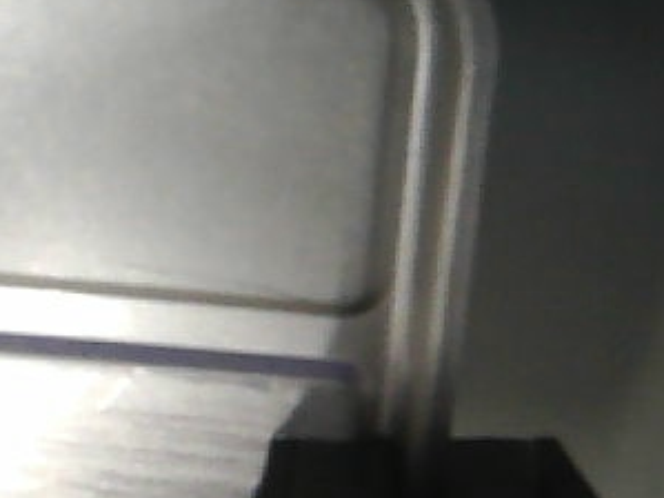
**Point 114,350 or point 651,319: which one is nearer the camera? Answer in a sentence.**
Out of point 114,350 and point 651,319, closest to the camera is point 114,350.

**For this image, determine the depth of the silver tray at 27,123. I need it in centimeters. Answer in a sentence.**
In camera coordinates, the silver tray at 27,123 has a depth of 13.1 centimetres.

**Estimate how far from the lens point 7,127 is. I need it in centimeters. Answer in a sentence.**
Point 7,127 has a depth from the camera of 13.1 centimetres.

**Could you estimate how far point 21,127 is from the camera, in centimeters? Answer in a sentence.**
The scene depth at point 21,127 is 13.1 centimetres.

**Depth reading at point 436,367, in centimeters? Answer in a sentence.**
Judging by eye, point 436,367 is 11.7 centimetres from the camera.

